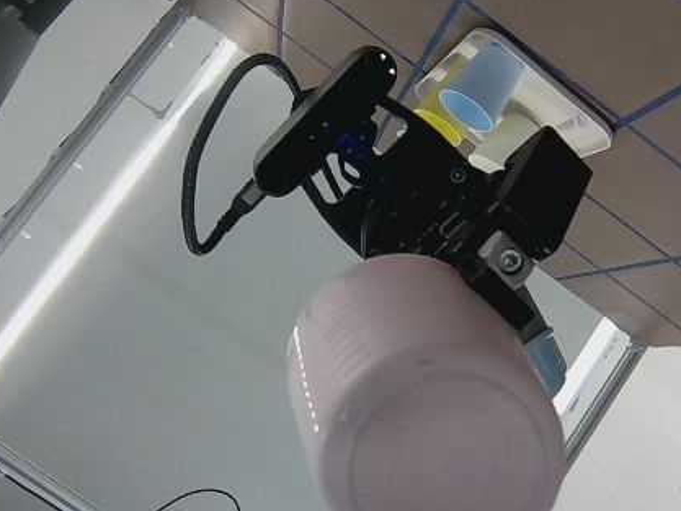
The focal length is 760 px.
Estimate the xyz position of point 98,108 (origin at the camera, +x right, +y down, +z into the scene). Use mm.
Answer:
(-465, -283, 1495)

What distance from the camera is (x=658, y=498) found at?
2.696m

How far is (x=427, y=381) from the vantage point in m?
0.192

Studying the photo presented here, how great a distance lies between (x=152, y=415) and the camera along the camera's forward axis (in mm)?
2647

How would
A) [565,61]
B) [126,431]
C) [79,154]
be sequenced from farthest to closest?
[126,431], [79,154], [565,61]

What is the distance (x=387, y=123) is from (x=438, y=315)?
0.223 metres

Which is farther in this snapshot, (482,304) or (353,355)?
(482,304)

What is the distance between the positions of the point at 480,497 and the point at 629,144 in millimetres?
806

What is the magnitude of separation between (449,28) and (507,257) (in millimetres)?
747

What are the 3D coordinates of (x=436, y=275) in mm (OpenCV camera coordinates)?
(30, 6, 236)

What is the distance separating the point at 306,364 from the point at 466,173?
0.151m

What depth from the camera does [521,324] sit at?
230 mm

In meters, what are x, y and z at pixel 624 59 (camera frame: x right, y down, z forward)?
(0.292, -0.201, 0.774)

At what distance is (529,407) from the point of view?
196 millimetres

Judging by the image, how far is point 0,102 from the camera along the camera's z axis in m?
1.456

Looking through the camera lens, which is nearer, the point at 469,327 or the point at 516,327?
the point at 469,327

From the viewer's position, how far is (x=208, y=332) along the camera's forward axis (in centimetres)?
267.8

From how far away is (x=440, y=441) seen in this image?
0.196 m

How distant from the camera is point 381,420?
0.634 feet

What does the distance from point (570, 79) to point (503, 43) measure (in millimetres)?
88

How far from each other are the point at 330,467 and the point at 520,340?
7.2cm

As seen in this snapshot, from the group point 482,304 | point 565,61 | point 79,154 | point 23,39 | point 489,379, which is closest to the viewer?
point 489,379

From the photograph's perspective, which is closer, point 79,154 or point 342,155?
point 342,155
